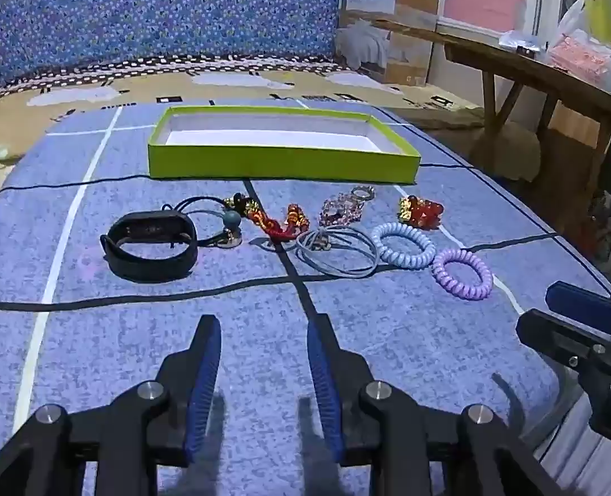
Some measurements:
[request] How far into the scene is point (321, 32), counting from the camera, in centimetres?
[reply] The distance from the camera to point (321, 32) is 149.2 cm.
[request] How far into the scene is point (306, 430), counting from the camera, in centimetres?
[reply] The distance from the camera to point (306, 430) is 13.8 cm.
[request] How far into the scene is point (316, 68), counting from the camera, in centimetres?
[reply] The distance from the camera to point (316, 68) is 141.9 cm.
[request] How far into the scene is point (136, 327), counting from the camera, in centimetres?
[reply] The distance from the camera to point (136, 327) is 16.5 cm.
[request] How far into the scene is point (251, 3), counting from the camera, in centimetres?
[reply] The distance from the camera to point (251, 3) is 126.8 cm.
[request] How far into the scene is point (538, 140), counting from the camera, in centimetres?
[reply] The distance from the camera to point (538, 140) is 106.2 cm.
